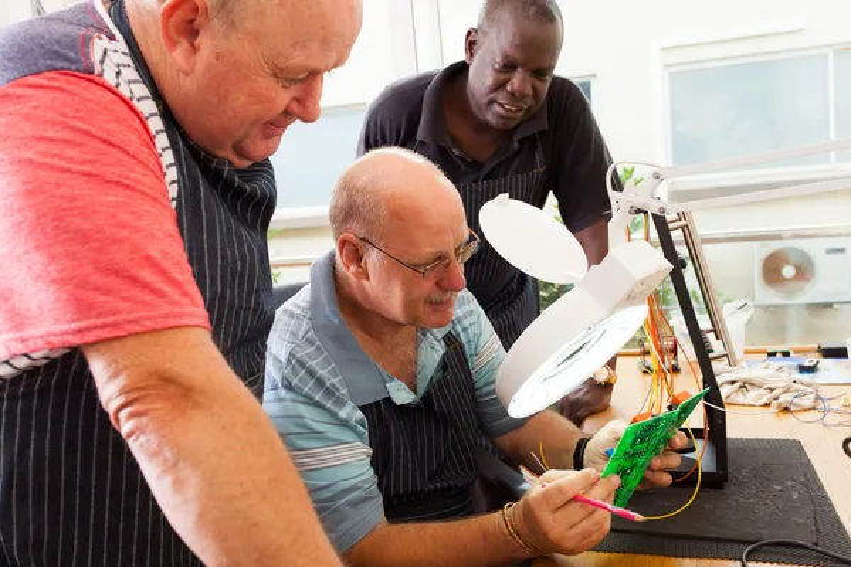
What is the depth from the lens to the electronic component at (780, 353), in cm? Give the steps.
Edge pixels: (766, 353), (791, 352)
True span across the view ≈ 6.7 cm
Apparent span = √((791 - 766)² + (353 - 352)²) = 25 px
Focal length ≈ 840 px
Distance = focal length × true span / apparent span = 840 × 6.7 / 25 = 225.1 cm
